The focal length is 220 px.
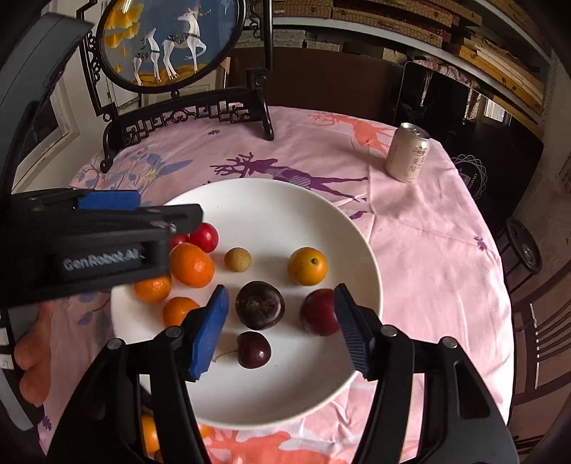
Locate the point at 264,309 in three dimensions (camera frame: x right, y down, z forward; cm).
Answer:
(-1.4, 6.1, 16.7)

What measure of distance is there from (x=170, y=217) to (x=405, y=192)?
0.324 m

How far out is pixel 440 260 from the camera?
22.2 centimetres

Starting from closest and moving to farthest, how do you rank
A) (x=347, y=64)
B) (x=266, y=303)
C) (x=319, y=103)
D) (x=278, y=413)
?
1. (x=278, y=413)
2. (x=266, y=303)
3. (x=347, y=64)
4. (x=319, y=103)

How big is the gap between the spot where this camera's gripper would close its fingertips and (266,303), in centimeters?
4.8

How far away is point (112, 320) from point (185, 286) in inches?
3.29

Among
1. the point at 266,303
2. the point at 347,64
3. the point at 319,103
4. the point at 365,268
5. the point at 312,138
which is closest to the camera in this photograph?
the point at 266,303

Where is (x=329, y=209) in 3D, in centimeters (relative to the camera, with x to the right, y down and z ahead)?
(5.1, -2.5, 23.3)

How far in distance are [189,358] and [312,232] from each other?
0.192 meters

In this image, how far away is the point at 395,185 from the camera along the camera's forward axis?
0.317m

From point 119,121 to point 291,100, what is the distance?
2.715ft

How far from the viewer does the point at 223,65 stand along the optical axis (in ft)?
2.780

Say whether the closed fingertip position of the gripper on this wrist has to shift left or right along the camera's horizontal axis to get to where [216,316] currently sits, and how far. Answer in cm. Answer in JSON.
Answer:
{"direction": "left", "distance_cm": 3.2}

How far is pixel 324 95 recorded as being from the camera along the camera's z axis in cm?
87.4

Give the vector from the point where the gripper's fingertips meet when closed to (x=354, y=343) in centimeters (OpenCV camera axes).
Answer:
(2.9, 1.1, -4.8)

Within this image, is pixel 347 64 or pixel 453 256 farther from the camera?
pixel 347 64

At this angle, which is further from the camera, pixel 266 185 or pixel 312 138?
pixel 312 138

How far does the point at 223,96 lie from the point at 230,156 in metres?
0.152

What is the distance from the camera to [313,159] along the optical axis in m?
0.348

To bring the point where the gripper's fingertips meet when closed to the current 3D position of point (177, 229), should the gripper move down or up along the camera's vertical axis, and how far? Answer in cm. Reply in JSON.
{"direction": "up", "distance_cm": 3.9}

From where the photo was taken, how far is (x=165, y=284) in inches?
6.80

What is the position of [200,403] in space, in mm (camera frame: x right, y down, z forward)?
(-63, 130, 122)

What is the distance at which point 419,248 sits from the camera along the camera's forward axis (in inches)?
9.18

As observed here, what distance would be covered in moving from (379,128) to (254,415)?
1.885 ft

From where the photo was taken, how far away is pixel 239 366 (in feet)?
0.512

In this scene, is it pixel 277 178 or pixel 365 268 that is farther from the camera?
pixel 277 178

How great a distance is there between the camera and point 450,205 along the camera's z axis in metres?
0.284
